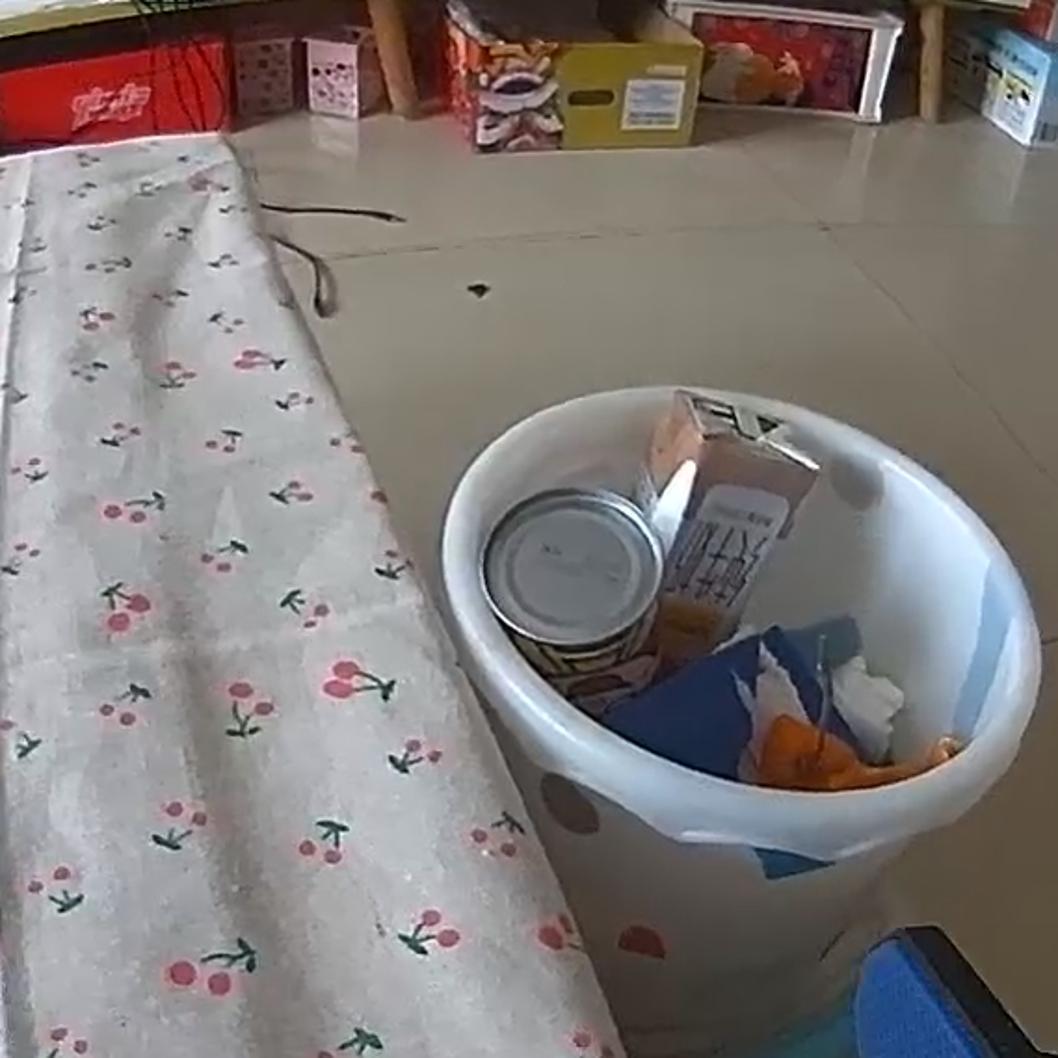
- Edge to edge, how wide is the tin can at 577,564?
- 5.0 cm
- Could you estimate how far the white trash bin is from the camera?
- 32.3 cm
